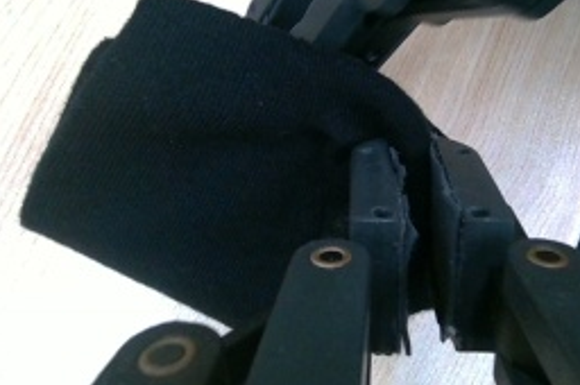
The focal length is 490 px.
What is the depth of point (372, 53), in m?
0.12
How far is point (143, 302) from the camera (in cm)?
13.9
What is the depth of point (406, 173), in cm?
9.6
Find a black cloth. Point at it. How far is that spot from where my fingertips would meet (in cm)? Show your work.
Where the fingertips would meet: pixel (402, 184), depth ≈ 11.4 cm
Black cloth: pixel (191, 177), depth ≈ 8.3 cm
Forward = object depth - fingertip depth = 8.3 - 11.4 = -3.1 cm
Right of the fingertips ≈ -3.8 cm
Down from the fingertips ≈ -0.3 cm
Distance = √(forward² + right² + down²) = √((-3.1)² + (-3.8)² + (-0.3)²) = 4.9 cm
